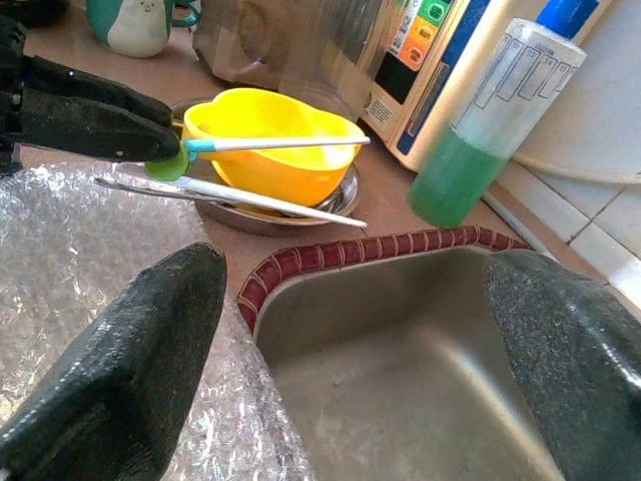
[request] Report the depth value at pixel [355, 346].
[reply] 0.414 m
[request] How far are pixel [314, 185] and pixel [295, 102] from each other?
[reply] 0.097 m
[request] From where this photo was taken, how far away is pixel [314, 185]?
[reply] 0.272 m
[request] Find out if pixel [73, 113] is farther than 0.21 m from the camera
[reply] no
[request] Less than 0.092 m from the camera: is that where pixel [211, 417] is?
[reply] no
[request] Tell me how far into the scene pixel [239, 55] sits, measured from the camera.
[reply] 0.411 m
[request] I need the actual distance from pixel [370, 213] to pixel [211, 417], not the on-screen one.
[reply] 0.229 m
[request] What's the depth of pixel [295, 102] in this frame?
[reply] 0.330 m
